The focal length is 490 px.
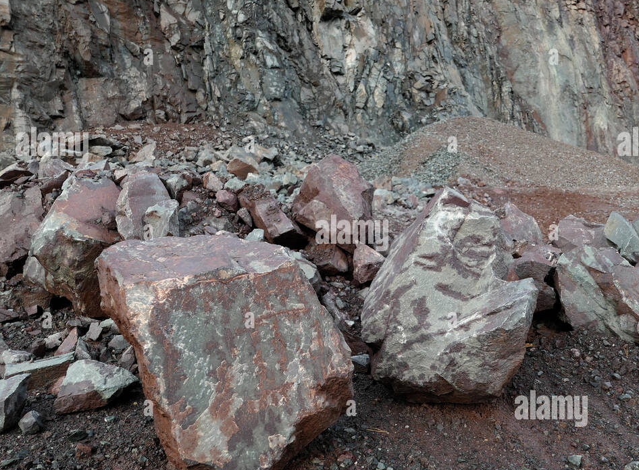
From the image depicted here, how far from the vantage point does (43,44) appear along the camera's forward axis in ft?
47.9

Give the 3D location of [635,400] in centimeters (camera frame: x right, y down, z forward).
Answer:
(255, 133, 368)

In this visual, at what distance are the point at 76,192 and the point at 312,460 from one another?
3898mm

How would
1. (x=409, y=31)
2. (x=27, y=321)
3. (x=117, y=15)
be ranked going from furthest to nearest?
(x=409, y=31) → (x=117, y=15) → (x=27, y=321)

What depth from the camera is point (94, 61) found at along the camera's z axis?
15434 millimetres

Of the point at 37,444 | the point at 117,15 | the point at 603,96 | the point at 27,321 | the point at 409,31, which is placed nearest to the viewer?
the point at 37,444

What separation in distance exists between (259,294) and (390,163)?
11027 millimetres

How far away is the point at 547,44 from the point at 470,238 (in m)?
26.7

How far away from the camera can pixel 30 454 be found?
3113 mm

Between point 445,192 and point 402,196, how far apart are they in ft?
15.6

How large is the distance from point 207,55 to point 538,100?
56.5ft

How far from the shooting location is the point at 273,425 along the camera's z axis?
9.01 ft

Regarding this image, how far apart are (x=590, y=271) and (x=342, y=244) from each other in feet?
8.38

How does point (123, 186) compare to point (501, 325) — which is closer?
point (501, 325)

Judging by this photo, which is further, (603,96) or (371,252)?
(603,96)

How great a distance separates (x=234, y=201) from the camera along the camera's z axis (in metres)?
5.85

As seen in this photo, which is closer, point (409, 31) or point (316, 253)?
point (316, 253)

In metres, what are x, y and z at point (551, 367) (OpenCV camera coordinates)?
(2.04, 1.16, 4.09)

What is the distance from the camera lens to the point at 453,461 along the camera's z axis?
308cm

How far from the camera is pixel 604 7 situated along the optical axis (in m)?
29.2

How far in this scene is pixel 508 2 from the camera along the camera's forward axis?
86.0 ft

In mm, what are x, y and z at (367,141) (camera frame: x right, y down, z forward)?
(1707, -3233, 17063)

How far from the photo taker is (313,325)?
118 inches
